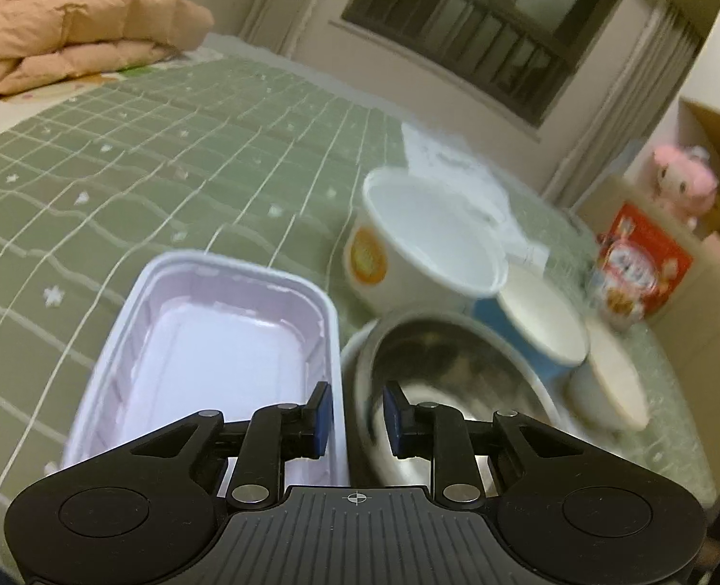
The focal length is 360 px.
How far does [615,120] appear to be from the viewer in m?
1.571

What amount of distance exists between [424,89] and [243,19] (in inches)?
47.51

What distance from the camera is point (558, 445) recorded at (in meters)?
0.072

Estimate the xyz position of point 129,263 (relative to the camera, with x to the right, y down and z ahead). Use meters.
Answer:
(-0.157, -0.021, 0.206)

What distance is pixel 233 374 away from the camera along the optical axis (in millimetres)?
192

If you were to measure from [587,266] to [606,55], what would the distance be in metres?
1.830

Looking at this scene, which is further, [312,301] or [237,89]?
[237,89]

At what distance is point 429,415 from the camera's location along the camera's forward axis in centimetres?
10.0

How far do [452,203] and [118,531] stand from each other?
362 mm

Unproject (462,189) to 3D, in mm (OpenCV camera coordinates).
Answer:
(216, -216, 710)

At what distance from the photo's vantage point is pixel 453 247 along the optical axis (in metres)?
0.339

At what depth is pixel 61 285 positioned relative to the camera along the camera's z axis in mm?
166

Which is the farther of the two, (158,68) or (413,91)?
(413,91)

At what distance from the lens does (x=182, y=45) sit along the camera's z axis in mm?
589

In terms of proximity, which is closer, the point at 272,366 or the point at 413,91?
the point at 272,366

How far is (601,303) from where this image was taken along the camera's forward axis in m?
0.643

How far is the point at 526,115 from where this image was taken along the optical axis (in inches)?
75.09

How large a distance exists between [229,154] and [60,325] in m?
0.285

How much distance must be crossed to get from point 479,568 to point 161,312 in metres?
0.209

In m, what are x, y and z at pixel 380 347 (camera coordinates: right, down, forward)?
(0.011, 0.030, 0.197)

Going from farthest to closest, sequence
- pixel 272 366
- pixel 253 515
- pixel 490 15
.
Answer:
pixel 490 15 → pixel 272 366 → pixel 253 515

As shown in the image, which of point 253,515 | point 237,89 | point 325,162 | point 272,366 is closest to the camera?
point 253,515

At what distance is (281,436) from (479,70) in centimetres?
239.1
